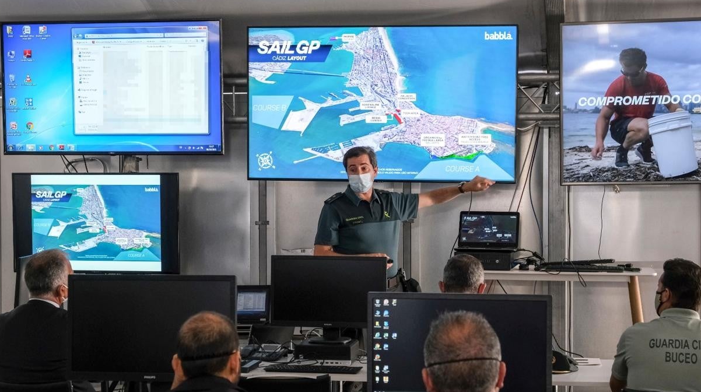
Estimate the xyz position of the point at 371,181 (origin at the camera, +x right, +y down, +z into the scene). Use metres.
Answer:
(0.12, -0.08, 4.26)

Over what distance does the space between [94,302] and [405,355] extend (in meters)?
1.18

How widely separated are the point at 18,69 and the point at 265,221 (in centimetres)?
208

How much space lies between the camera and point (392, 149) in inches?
196

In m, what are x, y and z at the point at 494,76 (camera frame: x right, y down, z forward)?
(0.95, -0.79, 4.85)

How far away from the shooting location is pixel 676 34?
4651 mm

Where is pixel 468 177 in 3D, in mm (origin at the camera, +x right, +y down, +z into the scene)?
(786, -127, 4909)

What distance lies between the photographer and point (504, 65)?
4.83m

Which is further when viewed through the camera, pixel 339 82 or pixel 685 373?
pixel 339 82

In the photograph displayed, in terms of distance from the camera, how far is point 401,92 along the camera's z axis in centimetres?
492

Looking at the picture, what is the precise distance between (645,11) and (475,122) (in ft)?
4.47

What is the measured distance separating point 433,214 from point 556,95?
1.18 meters

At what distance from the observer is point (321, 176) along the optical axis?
5052 mm

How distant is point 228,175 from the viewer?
5.50 meters

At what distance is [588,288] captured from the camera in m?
5.13

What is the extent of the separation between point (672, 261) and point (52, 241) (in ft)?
13.6

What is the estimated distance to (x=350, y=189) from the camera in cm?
427

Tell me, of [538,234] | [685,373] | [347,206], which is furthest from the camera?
[538,234]

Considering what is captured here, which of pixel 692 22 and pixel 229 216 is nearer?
pixel 692 22

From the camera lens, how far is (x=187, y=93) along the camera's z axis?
5.11 metres

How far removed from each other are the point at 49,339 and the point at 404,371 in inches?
58.5

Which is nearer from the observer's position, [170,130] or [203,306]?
[203,306]

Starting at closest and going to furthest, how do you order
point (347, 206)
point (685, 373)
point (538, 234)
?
point (685, 373), point (347, 206), point (538, 234)
